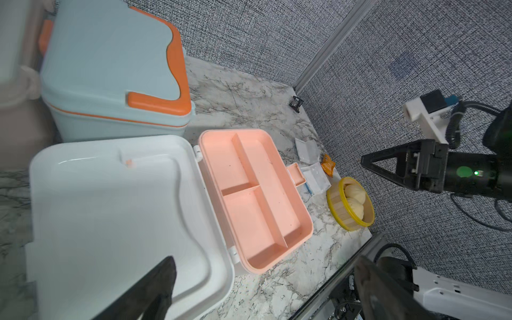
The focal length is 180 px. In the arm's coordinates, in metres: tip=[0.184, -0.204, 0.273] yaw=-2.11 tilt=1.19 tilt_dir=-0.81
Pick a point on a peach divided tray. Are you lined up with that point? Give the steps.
Peach divided tray: at (264, 218)
Where the gripper would land, going straight down: (184, 285)
Offset right in the image: about 0.102 m
Offset up in the image: about 0.089 m
Image right, in the arm's axes = (cos(yaw), sin(yaw)) = (cos(-2.11), sin(-2.11)) = (-0.513, -0.858)
Image up, in the arm's axes = (-sin(yaw), cos(yaw)) = (0.858, -0.513)
Move = offset right * image right + offset up * image up = 0.102 * (-0.513, -0.858) + 0.089 * (0.858, -0.513) = (0.024, -0.133) m
New position = tip + move = (0.184, -0.204) + (0.024, -0.133) = (0.208, -0.337) m
Length of the move = sqrt(0.024^2 + (-0.133)^2) = 0.135 m
Lined up (within 0.02 m)? 0.135 >= 0.02, so no
